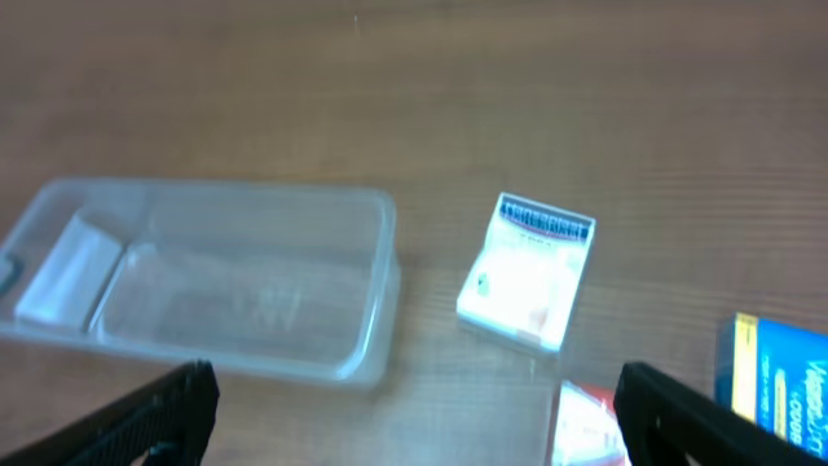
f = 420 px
### Compute the depth of the white Hansaplast box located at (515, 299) in camera coordinates. Use a full sentence.
The z-distance from the camera to the white Hansaplast box is 31.1 cm.

### Where is the white Hansaplast box left-right relative to the gripper fingers, and how far? Use a full sentence.
Measured sideways from the fingers, the position of the white Hansaplast box is 7.7 cm to the right.

